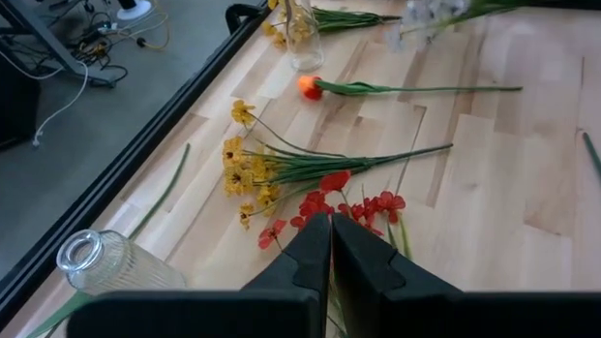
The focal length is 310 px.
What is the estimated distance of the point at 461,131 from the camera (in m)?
0.408

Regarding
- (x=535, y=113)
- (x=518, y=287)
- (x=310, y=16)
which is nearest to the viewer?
(x=518, y=287)

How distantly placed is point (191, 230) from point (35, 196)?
175.7 centimetres

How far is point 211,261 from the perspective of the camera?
363 mm

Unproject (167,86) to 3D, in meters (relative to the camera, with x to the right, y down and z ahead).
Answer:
(-0.837, -0.519, 1.976)

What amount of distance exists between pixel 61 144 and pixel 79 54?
0.924 meters

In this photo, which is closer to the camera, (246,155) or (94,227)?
(246,155)

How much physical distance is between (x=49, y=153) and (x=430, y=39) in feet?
6.871

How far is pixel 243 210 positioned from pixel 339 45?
1.187ft

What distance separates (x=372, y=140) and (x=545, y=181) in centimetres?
20.1

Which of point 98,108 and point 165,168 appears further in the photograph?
point 98,108

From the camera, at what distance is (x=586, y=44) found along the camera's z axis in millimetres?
459

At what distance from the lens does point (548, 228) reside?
0.320 metres

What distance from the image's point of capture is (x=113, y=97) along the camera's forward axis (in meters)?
2.006

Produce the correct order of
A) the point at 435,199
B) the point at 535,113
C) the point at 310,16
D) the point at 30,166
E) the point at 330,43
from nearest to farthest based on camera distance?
the point at 435,199 → the point at 535,113 → the point at 310,16 → the point at 330,43 → the point at 30,166

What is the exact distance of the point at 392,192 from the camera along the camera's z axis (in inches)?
14.74

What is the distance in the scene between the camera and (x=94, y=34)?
246.5 centimetres

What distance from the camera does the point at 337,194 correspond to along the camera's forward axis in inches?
15.11

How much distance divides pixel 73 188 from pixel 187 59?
1.059m

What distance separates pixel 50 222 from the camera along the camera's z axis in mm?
1512

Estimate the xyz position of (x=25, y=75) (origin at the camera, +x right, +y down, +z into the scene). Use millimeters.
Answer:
(-1829, -624, 2073)

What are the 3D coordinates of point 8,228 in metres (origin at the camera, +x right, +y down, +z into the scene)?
(-1.436, 0.290, 1.529)
